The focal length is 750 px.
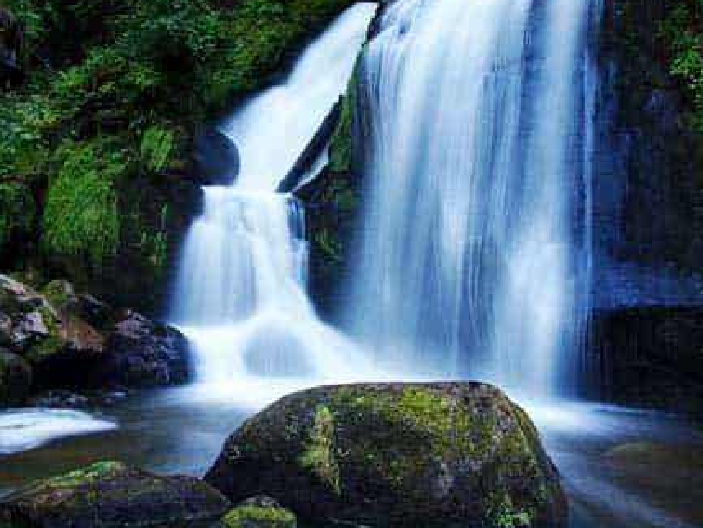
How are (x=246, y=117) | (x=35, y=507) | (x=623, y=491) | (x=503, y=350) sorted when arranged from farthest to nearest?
(x=246, y=117)
(x=503, y=350)
(x=623, y=491)
(x=35, y=507)

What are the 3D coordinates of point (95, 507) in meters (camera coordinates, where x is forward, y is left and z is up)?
(4.26, 1.48, -1.40)

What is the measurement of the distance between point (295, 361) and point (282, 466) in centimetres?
440

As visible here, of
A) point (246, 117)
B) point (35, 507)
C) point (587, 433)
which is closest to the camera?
point (35, 507)

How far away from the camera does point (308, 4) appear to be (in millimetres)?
13185

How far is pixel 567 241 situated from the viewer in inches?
344

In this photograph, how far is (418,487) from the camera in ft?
14.3

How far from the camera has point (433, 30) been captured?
10553 mm

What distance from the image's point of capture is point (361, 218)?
32.5 feet

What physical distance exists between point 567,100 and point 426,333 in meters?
3.28

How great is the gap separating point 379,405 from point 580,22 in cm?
665

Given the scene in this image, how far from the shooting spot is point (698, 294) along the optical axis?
7957 millimetres

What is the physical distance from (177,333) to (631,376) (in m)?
5.15

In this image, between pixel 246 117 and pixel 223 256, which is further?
pixel 246 117

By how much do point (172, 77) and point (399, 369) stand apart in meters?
5.29

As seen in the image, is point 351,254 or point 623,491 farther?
point 351,254

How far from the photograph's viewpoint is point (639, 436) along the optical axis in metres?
7.09

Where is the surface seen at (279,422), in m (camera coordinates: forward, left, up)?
(4.82, 0.47, -1.02)

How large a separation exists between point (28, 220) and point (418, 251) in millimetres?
5244

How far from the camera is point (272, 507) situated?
446 cm

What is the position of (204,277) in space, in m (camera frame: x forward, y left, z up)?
(9.64, 1.93, -0.18)

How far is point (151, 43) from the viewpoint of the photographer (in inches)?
404

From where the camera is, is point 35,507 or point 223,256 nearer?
point 35,507
